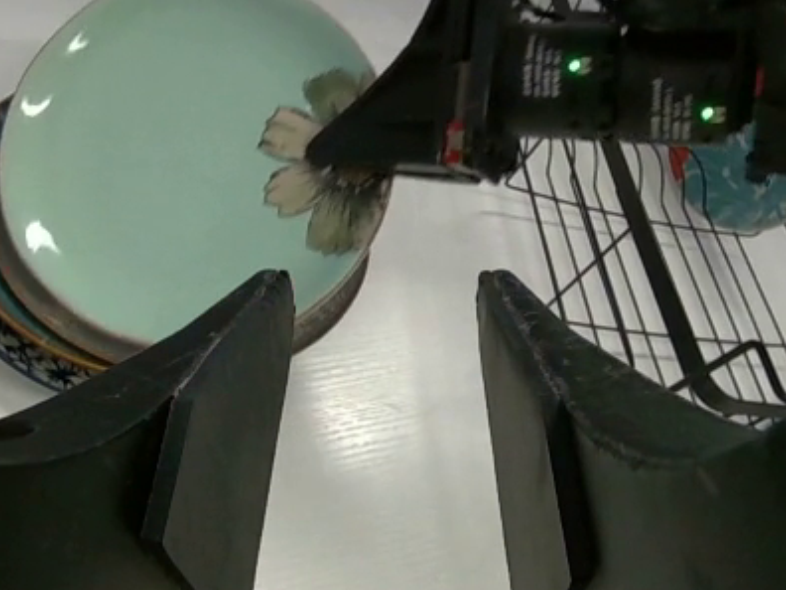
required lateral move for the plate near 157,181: left
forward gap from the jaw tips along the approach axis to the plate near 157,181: 181 millimetres
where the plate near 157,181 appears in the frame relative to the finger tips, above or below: above
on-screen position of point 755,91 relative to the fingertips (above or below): above
